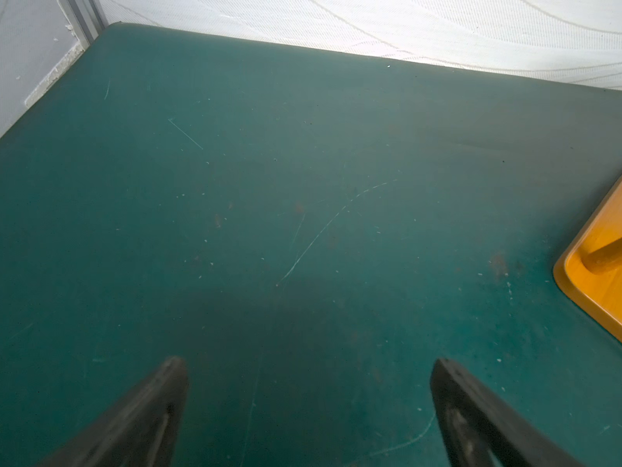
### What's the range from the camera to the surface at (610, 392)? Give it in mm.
160 millimeters

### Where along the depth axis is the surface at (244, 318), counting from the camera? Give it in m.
0.159 meters

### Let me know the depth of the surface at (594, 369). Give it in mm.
166 millimeters

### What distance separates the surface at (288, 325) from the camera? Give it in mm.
159 millimeters

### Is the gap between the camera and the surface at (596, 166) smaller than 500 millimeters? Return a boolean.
True

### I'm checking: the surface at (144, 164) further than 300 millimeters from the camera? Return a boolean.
False

